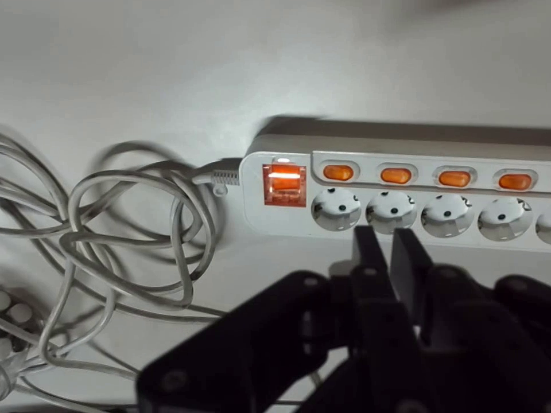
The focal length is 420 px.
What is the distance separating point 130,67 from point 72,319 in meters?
0.306

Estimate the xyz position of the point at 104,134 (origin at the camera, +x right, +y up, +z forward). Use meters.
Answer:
(-0.144, 0.061, 0.369)

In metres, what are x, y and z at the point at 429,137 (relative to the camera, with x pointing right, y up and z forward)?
(0.121, 0.054, 0.321)

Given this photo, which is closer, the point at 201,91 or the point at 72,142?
the point at 201,91

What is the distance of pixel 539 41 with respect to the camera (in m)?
0.274

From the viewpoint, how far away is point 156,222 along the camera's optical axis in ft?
1.341

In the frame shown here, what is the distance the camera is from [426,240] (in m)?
0.321

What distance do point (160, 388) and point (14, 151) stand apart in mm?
375

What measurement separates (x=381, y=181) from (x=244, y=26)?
5.88 inches

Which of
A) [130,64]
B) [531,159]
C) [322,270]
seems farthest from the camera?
[322,270]

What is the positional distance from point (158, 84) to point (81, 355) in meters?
0.360

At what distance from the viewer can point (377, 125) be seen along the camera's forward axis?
0.324m

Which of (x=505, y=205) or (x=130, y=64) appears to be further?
(x=130, y=64)

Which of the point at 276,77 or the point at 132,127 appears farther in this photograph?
the point at 132,127

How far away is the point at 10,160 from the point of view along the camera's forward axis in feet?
1.315

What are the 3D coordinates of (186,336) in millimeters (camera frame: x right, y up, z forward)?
(-98, -146, 480)

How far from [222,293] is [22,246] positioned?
210mm

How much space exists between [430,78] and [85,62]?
0.861 feet

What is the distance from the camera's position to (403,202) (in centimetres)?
32.2

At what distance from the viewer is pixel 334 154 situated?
30.2 centimetres

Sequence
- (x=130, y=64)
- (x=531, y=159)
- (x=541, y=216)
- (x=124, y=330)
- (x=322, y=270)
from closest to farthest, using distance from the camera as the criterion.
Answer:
(x=531, y=159) < (x=541, y=216) < (x=130, y=64) < (x=322, y=270) < (x=124, y=330)

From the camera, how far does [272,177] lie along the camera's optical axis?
319mm

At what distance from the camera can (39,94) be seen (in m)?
0.360
